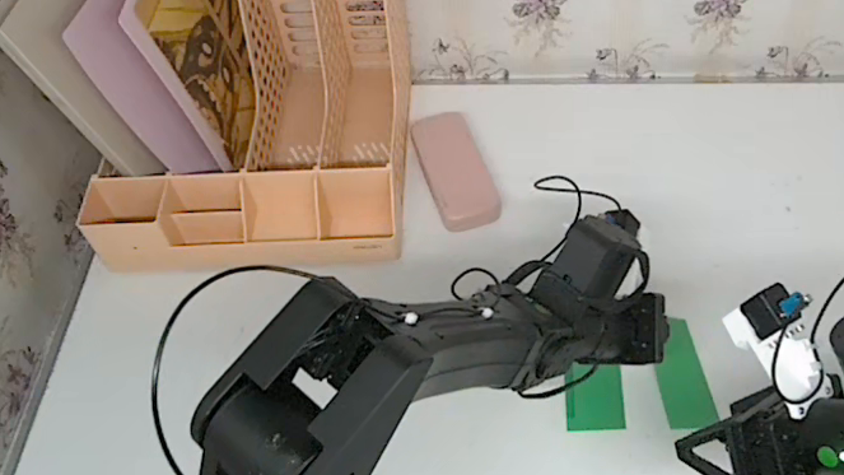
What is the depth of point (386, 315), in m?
0.571
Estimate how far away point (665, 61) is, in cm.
125.7
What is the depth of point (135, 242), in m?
1.001
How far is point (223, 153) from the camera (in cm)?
103.0
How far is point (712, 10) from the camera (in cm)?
120.0
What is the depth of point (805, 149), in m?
1.155
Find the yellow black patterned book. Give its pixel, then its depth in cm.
(192, 9), 100.0 cm
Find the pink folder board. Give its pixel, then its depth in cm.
(110, 22), 86.9 cm
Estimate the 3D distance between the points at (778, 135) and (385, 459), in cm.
76.4
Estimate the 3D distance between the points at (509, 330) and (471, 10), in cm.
61.1
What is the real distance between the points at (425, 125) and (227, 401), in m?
0.681
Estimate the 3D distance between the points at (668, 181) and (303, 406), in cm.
66.2
